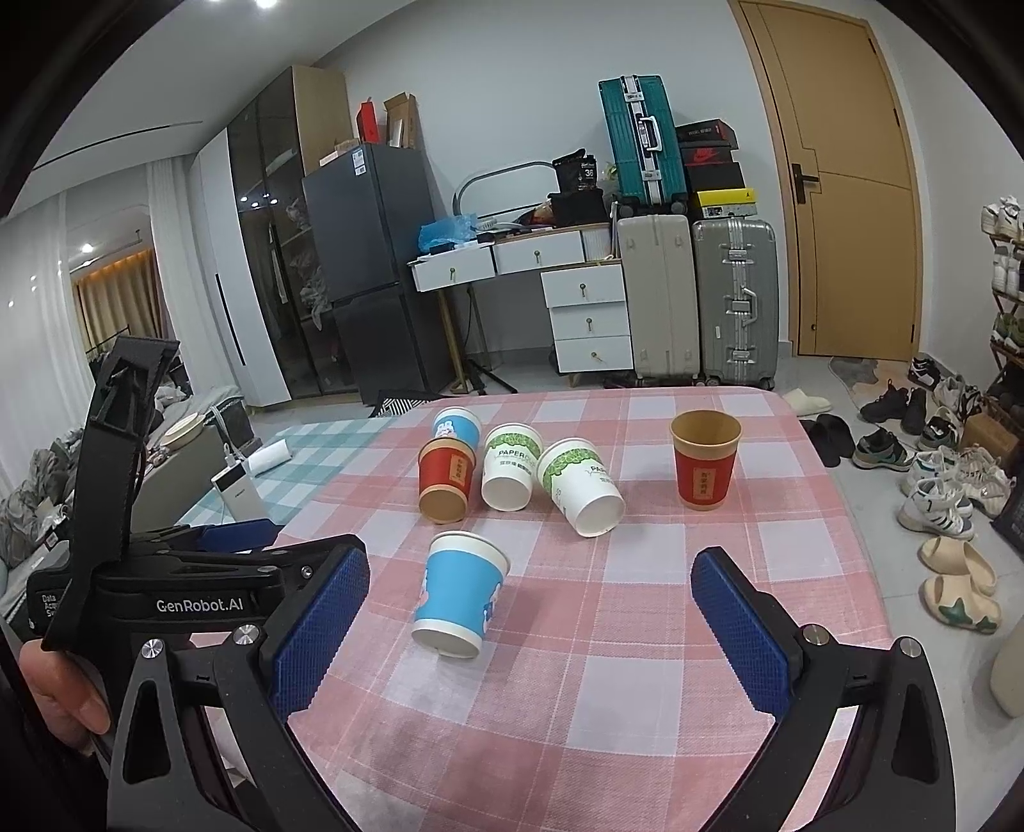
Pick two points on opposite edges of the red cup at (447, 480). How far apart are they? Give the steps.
True span ≈ 6.0 cm
Endpoints: (419, 480), (472, 480)
Span in pixels = 472 - 419 = 53 px
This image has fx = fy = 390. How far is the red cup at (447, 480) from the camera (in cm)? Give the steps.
Distance from the camera = focal length * true span / span in pixels = 390 * 6.0 / 53 = 44.2 cm
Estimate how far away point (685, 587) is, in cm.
30.1
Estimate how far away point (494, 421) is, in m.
0.664
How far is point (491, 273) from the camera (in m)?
1.717
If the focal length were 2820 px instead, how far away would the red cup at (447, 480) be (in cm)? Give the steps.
Distance from the camera = focal length * true span / span in pixels = 2820 * 6.0 / 53 = 319.2 cm
